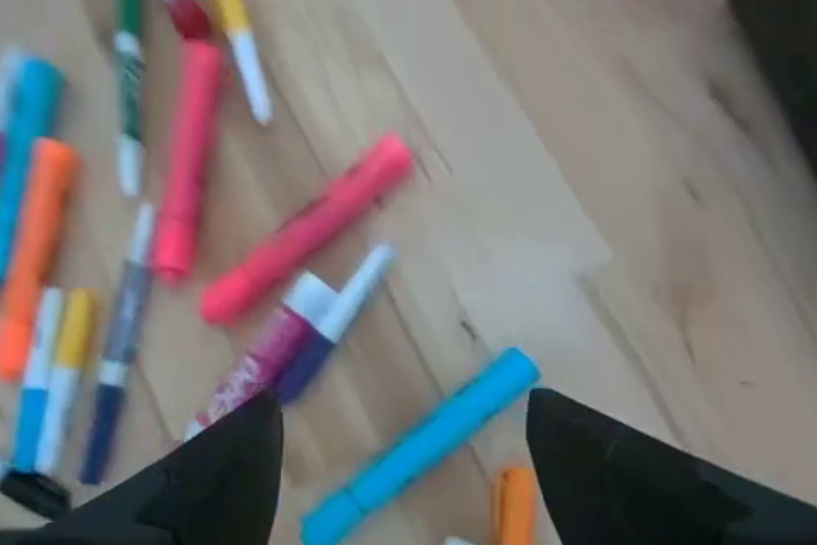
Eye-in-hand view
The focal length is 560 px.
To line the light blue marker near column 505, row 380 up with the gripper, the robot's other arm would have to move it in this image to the left.
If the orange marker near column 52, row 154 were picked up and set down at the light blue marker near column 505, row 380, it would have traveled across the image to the right.
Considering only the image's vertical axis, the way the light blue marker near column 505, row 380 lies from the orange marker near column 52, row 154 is down.
